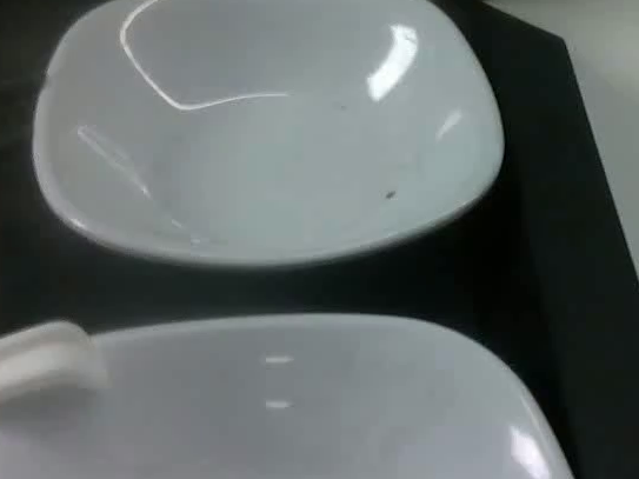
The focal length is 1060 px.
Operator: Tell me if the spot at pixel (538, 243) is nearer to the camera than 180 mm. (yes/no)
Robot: No
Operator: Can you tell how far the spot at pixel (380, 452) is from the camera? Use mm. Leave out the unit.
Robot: 225
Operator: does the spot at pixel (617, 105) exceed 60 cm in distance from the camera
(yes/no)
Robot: No
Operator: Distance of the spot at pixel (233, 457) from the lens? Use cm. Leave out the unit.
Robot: 23.1
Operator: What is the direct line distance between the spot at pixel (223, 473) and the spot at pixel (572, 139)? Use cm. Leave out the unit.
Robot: 12.5
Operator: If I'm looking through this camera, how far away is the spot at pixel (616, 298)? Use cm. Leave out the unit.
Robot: 23.7
